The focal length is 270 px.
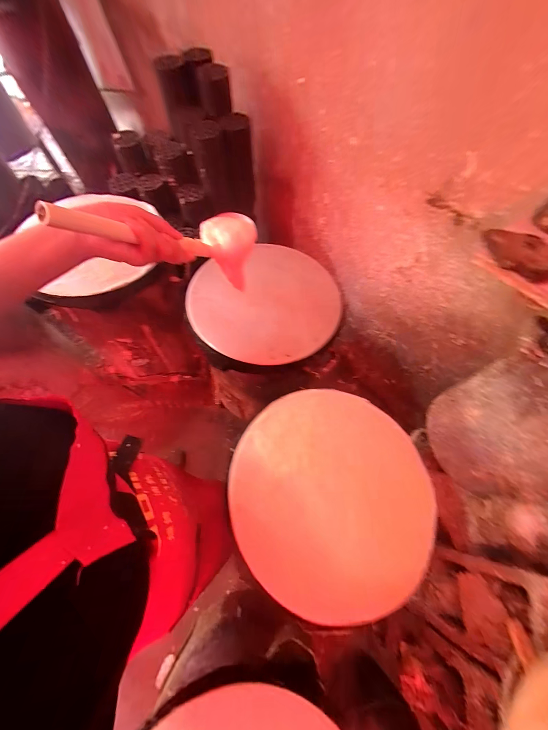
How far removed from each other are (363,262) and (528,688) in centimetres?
109.1

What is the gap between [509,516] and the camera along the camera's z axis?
1.949 feet

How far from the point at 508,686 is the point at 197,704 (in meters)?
0.477

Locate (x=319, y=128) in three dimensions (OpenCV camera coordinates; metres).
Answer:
(0.145, -0.754, 0.868)

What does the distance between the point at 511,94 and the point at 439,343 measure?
665 mm

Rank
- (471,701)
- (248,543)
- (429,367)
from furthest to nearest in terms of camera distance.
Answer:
(429,367) → (471,701) → (248,543)

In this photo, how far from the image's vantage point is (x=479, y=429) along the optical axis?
0.668m

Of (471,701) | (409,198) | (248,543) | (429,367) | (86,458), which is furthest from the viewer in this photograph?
(429,367)

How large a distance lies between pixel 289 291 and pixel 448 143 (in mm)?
543

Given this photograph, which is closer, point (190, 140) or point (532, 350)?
point (532, 350)

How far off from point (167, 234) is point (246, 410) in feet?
2.004

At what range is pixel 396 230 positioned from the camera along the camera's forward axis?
2.934 feet

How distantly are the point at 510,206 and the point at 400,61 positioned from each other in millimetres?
427

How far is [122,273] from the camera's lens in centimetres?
67.4

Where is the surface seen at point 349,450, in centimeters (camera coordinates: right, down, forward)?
(14.6, 16.6, 53.2)

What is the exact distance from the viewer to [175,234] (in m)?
0.374

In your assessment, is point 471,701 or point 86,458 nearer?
point 86,458

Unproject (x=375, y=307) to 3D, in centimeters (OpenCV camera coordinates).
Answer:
(42.0, -23.8, 113.2)

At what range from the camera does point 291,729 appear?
36.5cm

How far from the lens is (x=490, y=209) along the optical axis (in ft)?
2.275

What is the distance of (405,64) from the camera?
631mm

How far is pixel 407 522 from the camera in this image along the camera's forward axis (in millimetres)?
481

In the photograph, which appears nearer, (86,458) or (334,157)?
(86,458)
